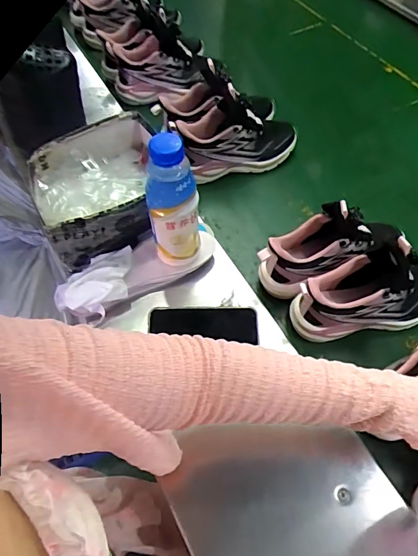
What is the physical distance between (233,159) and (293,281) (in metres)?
0.27

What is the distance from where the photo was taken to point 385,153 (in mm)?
763

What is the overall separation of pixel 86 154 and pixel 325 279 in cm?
40.6

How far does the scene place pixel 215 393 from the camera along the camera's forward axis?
382mm

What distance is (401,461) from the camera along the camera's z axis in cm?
50.7

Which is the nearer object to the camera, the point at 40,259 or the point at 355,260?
the point at 355,260

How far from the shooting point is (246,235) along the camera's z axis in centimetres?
69.6

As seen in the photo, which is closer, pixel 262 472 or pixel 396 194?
pixel 262 472

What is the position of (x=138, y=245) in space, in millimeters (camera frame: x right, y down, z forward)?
(-108, -50, 622)

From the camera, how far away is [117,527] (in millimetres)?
483

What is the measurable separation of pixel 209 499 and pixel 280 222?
17.34 inches

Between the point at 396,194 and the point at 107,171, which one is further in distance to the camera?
the point at 396,194

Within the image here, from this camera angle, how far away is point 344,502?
1.546ft

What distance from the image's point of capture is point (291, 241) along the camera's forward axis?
607mm

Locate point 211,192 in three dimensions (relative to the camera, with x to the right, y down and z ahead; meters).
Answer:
(0.005, -0.157, 0.751)

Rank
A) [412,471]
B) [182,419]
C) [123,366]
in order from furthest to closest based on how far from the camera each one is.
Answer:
[412,471], [182,419], [123,366]

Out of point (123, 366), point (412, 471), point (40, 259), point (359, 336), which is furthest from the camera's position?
point (40, 259)

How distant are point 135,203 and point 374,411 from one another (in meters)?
0.38

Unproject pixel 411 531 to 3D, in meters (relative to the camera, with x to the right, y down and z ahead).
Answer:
(0.242, 0.304, 0.490)

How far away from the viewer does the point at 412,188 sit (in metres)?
0.72

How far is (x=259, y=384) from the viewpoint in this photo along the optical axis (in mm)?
389

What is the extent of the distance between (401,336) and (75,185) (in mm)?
532

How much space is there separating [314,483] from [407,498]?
11.7 centimetres
